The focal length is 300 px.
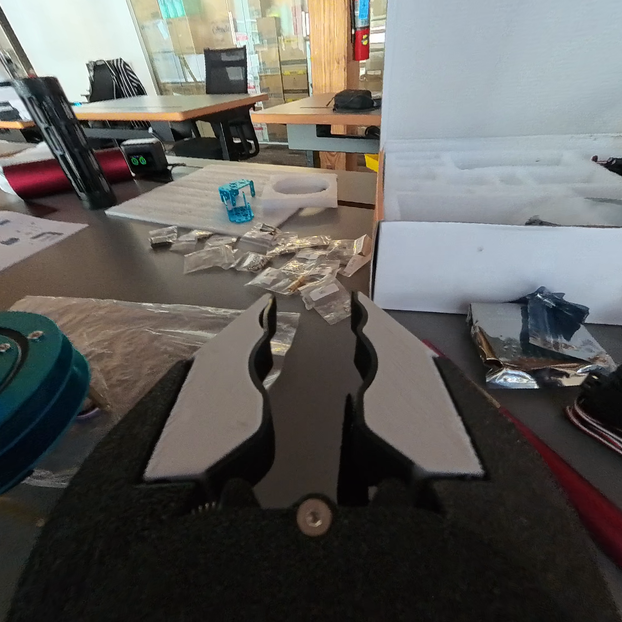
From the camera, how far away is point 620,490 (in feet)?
0.501

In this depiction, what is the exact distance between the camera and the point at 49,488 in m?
0.177

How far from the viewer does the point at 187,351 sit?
25.8 centimetres

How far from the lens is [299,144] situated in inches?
52.27

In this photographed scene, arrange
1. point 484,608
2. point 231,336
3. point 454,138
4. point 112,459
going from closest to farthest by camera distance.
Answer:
point 484,608
point 112,459
point 231,336
point 454,138

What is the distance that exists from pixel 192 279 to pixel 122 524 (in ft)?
1.053

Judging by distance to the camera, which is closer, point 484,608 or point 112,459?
point 484,608

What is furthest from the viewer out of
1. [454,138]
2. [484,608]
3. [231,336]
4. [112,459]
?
[454,138]

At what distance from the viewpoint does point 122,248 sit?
421 mm

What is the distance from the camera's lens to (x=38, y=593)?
0.045 meters

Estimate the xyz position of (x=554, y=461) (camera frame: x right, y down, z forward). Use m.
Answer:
(0.127, 0.080, 0.149)

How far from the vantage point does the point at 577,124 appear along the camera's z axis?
1.272 ft

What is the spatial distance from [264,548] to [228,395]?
0.131ft

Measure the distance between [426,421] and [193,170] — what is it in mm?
782

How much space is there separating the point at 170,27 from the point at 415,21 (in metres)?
5.443

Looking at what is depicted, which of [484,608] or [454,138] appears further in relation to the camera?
[454,138]

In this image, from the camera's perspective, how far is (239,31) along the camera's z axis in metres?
3.865

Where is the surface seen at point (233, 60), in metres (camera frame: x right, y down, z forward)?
(-0.556, -1.772, 2.255)

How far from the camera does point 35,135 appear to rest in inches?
91.73

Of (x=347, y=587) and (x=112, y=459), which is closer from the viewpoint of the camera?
(x=347, y=587)

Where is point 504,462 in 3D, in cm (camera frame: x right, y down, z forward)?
(4.1, 3.3, 6.1)

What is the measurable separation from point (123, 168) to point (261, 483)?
2.329ft

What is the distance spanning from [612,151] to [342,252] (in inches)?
14.91
